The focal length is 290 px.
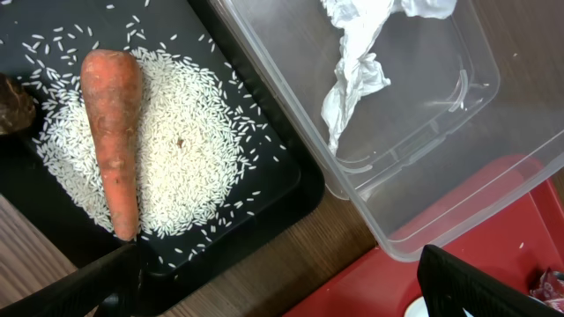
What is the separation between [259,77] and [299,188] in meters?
0.102

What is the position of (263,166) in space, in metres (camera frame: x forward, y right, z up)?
(0.250, -0.016, -0.007)

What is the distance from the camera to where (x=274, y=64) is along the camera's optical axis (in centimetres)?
23.3

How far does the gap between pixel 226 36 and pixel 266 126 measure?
0.254ft

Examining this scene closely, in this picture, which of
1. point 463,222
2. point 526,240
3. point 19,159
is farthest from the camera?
point 526,240

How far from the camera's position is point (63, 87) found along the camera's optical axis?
214mm

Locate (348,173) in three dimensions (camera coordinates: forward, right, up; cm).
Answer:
(26.0, 6.0, -1.3)

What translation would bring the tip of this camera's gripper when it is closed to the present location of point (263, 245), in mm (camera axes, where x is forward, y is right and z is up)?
(151, -16, -40)

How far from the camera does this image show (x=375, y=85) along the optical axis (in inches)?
9.49

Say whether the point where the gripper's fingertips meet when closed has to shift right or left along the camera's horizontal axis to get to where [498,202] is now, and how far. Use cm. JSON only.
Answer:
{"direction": "right", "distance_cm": 13.2}

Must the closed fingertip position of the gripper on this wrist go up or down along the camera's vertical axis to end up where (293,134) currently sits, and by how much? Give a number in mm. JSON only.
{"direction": "up", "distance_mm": 55}

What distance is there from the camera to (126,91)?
0.192 meters

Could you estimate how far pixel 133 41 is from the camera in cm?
21.5

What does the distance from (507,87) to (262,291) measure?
309mm

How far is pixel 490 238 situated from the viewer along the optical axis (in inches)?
11.90

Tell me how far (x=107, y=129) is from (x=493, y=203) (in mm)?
253

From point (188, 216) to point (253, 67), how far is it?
0.137m

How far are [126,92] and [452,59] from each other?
27.1 cm

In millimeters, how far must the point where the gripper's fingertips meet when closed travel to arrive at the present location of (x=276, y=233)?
155

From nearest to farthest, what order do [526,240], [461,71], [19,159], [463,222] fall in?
1. [463,222]
2. [19,159]
3. [461,71]
4. [526,240]

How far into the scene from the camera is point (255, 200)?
0.255 meters

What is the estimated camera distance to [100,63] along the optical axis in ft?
0.598

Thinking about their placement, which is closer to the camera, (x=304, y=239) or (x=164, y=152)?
(x=164, y=152)

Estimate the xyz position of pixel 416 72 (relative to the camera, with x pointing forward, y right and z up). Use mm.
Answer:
(253, 119, 77)

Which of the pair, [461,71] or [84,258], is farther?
[461,71]

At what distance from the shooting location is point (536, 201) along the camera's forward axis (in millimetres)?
299

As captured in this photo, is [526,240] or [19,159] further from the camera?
[526,240]
